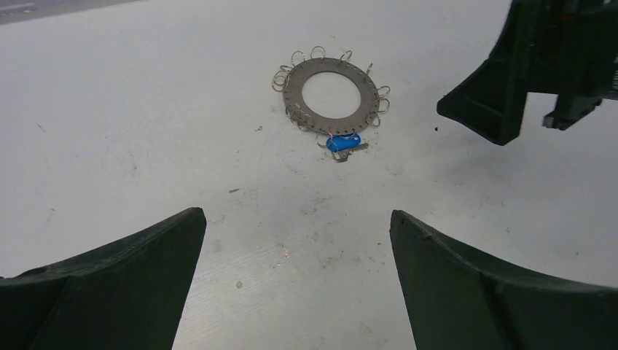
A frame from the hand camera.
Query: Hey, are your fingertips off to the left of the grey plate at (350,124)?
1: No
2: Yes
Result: 2: Yes
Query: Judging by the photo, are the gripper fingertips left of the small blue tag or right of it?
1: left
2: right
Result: 1: left
